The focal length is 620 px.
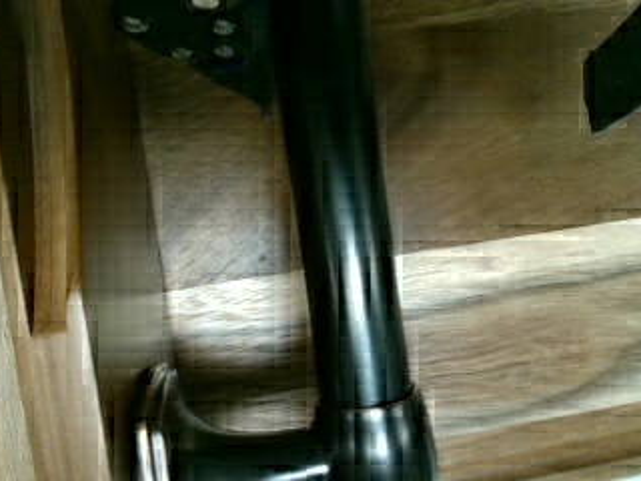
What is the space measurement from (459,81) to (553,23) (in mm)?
38

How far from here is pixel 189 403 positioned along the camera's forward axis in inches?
7.91

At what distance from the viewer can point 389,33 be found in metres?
0.202

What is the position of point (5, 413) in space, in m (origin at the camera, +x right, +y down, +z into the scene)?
(-0.099, 0.054, 0.194)

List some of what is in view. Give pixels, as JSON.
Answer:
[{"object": "long black bar handle", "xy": [335, 249]}]

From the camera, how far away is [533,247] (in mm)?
213

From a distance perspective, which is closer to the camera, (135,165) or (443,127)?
(135,165)

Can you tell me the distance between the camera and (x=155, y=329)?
0.176 metres

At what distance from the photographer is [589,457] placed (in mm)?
221

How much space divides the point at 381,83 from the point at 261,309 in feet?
0.276

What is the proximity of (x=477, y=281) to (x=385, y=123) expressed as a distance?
6.2 cm

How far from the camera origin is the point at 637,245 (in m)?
0.218

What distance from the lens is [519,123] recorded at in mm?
209

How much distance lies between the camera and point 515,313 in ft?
0.701

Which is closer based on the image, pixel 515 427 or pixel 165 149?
pixel 165 149

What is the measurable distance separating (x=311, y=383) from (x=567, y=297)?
9.3cm

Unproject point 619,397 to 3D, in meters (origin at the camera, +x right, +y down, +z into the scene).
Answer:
(0.105, 0.055, 0.221)

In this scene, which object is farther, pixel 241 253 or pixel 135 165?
pixel 241 253
